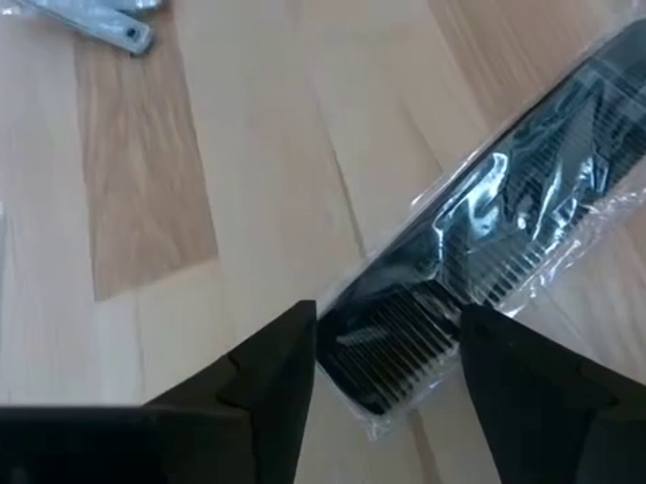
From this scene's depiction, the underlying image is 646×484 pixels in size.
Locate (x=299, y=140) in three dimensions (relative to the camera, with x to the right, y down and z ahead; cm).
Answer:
(-0.7, -2.9, 12.6)

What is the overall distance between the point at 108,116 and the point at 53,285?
0.06 meters

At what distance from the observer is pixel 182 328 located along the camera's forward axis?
0.12 metres

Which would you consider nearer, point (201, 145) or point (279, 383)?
point (279, 383)

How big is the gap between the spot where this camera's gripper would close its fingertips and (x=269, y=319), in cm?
3.1

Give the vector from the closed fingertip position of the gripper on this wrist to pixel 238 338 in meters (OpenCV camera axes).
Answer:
(-0.039, 0.006, 0.007)

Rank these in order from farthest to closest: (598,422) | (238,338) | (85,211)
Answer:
(85,211) > (238,338) > (598,422)

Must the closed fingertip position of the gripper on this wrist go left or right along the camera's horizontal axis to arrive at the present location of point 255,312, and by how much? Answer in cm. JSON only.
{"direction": "left", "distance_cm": 3.5}

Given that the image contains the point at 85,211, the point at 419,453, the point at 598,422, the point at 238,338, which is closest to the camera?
the point at 598,422

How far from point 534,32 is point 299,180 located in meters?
0.07

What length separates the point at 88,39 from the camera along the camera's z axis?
15.9 centimetres

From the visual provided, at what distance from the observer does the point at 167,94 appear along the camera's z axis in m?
0.14

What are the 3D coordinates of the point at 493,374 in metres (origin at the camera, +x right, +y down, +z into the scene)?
(0.034, 0.026, 0.084)

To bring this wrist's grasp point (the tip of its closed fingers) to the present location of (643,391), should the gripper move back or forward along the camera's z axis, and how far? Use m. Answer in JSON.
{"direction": "back", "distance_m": 0.048}

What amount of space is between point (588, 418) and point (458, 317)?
0.05m

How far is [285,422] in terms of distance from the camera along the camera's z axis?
0.250 feet

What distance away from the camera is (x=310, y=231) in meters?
0.12

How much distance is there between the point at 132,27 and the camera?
5.94 inches

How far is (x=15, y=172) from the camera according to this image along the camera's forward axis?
15.3 cm

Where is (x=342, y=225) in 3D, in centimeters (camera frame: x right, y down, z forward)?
(0.5, -0.5, 11.9)

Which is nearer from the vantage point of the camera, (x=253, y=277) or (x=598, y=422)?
(x=598, y=422)

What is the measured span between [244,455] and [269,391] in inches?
0.44

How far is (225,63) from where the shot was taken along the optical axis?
0.455 feet

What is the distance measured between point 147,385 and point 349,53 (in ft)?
0.36

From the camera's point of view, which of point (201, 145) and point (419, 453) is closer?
point (419, 453)

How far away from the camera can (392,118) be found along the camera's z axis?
12.3 centimetres

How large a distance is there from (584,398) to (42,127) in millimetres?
175
